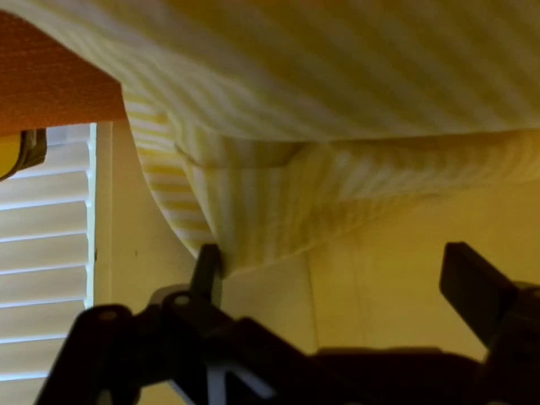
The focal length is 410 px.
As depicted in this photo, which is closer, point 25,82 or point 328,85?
point 328,85

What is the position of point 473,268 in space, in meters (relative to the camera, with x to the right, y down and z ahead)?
(0.068, 0.022, 0.140)

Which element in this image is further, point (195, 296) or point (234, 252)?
point (234, 252)

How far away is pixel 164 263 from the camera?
22.9 cm

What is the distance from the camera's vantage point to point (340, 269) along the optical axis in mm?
239

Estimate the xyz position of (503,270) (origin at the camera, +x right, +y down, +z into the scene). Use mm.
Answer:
(129, 38, 233)

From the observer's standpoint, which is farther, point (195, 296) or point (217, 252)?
point (217, 252)

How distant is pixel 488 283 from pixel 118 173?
0.206 metres

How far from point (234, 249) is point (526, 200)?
18.3 cm

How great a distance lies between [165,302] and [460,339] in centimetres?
17.7

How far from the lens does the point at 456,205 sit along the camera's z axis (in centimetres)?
24.4

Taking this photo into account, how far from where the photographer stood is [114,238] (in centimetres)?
23.9

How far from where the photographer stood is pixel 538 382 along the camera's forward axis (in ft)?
0.254

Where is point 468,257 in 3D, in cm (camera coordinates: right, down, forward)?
(6.8, 1.9, 14.4)

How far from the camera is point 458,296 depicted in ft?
0.490

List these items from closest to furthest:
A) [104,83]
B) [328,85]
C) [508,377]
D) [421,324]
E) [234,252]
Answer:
[508,377] < [328,85] < [234,252] < [104,83] < [421,324]

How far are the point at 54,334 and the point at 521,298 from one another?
9.52 inches

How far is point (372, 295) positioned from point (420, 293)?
2.6cm

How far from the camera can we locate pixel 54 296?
0.817 feet

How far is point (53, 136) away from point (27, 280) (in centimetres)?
9.5

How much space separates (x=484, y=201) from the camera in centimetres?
24.3

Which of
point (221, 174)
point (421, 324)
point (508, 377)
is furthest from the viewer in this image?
point (421, 324)

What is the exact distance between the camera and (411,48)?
4.04 inches
